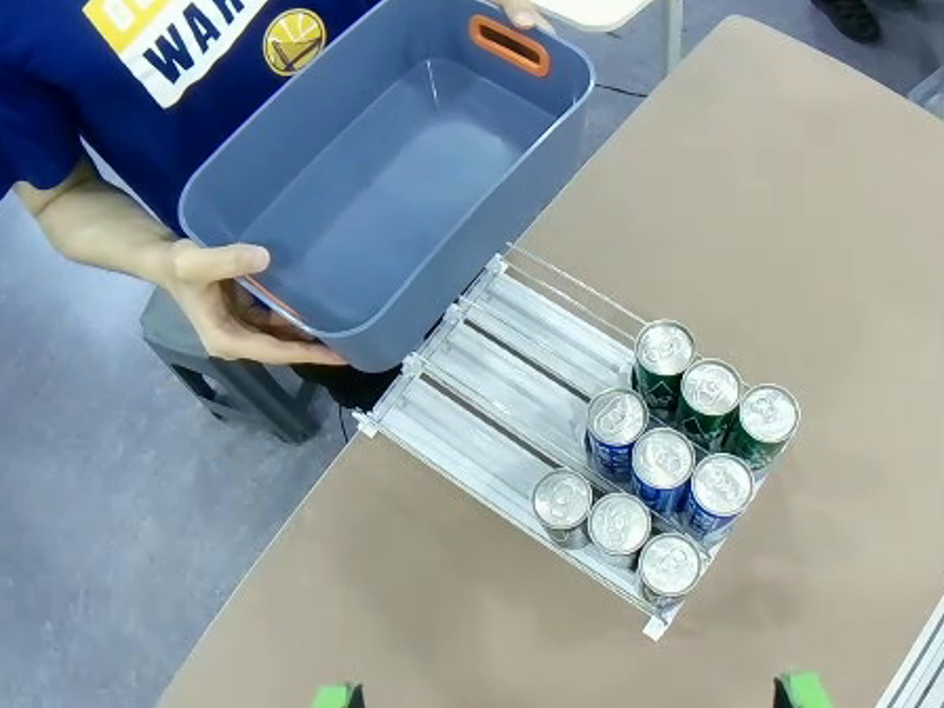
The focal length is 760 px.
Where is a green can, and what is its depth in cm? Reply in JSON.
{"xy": [711, 386], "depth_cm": 62.4}
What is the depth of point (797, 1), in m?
2.068
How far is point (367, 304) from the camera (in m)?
0.544
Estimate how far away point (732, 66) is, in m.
0.891
